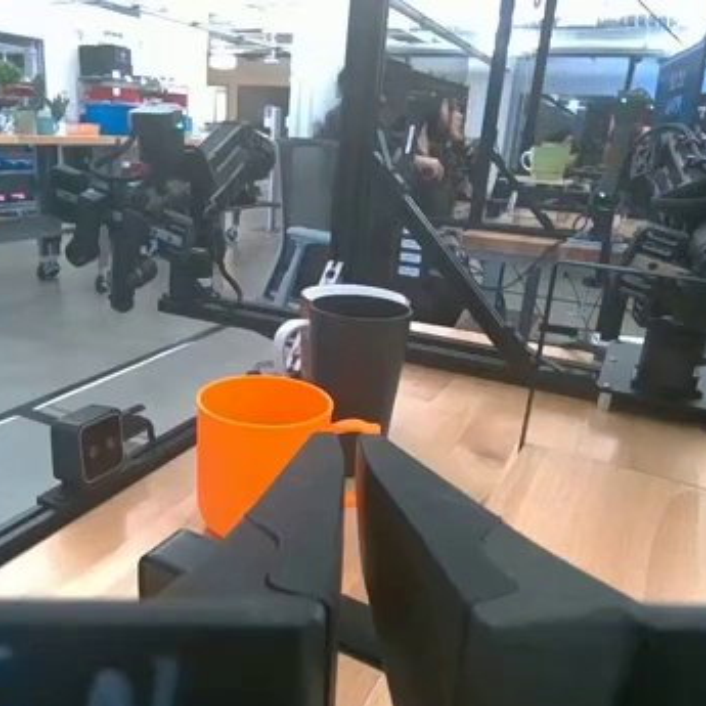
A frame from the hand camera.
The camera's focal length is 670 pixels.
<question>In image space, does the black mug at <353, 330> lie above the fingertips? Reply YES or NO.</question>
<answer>YES</answer>
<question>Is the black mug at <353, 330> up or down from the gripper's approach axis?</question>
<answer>Down</answer>
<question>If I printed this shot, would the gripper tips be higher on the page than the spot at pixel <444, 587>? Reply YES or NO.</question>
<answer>YES</answer>
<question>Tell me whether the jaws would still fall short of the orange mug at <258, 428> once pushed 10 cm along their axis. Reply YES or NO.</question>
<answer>YES</answer>
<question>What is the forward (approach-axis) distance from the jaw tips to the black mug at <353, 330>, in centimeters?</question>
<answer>37.1 cm</answer>
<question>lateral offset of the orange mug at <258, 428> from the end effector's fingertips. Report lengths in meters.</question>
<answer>Left: 0.021 m</answer>
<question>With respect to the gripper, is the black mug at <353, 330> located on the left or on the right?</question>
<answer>Right</answer>
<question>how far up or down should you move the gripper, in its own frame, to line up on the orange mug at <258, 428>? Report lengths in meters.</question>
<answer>Down: 0.117 m</answer>
